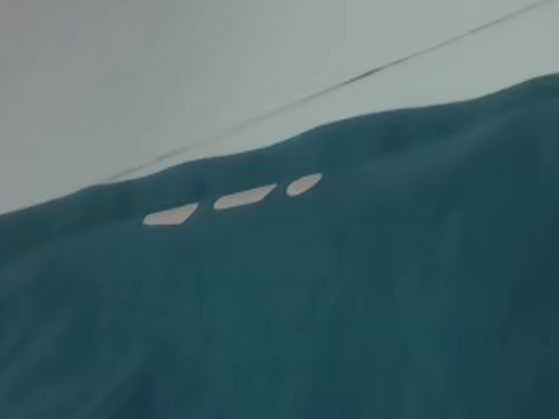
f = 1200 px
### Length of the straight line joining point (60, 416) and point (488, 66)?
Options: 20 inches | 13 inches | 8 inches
8 inches

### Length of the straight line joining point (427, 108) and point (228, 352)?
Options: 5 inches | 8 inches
5 inches

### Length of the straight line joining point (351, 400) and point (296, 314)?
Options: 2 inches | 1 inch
2 inches

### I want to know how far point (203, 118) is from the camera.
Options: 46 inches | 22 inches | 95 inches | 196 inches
22 inches

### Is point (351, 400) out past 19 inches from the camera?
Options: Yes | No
No

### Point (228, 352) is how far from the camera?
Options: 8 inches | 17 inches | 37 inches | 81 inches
17 inches

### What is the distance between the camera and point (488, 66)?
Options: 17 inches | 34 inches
17 inches

